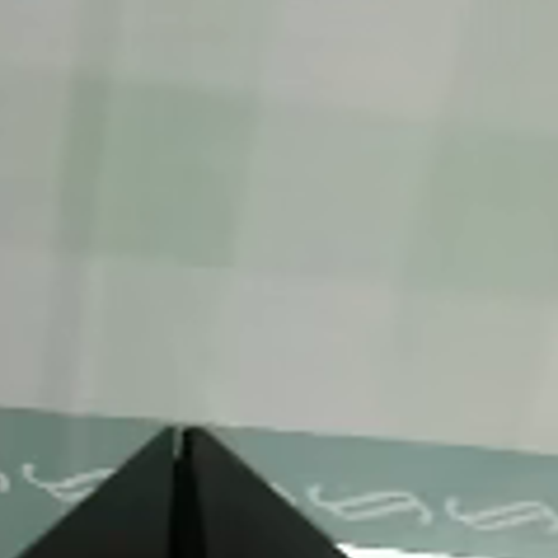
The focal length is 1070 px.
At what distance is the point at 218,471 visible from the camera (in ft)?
0.565

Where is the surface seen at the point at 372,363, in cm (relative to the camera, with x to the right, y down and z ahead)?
(2.3, 2.1, 26.8)

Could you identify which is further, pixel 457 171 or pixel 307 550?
pixel 457 171

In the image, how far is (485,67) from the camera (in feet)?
0.799

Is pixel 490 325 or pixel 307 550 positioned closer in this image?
pixel 307 550

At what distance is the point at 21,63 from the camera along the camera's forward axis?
8.74 inches

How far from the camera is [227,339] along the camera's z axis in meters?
0.258

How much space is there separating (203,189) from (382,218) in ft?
0.140

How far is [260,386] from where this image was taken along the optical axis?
265 millimetres

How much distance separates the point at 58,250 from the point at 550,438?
137 mm

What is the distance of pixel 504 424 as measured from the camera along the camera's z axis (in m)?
0.283

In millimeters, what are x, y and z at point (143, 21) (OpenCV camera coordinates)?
(-29, -54, 224)

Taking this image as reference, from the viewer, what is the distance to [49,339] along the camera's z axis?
24.9cm

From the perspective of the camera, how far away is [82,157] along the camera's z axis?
233mm

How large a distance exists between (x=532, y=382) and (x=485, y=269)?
35mm

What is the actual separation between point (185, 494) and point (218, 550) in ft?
0.073

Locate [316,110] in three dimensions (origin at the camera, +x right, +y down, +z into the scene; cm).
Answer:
(0.8, -3.8, 23.9)

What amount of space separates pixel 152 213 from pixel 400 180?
58mm

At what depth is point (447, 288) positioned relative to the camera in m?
0.264

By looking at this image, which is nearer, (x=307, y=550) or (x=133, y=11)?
(x=307, y=550)
